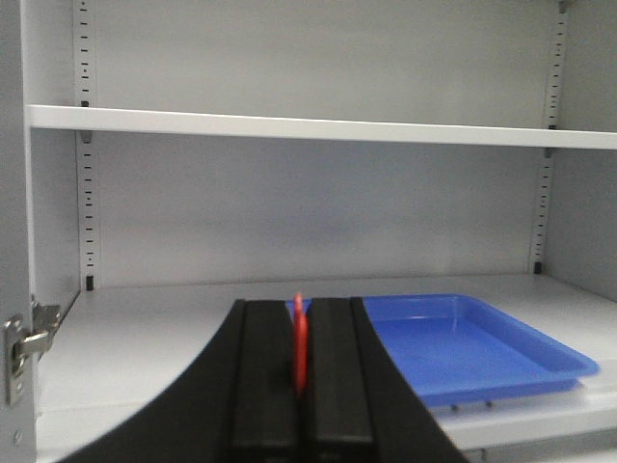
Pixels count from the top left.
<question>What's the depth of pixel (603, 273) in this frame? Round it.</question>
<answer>0.84 m</answer>
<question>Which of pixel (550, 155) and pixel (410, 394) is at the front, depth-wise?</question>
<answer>pixel (410, 394)</answer>
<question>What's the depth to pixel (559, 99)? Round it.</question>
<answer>0.93 m</answer>
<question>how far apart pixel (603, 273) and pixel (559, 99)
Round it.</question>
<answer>0.34 m</answer>
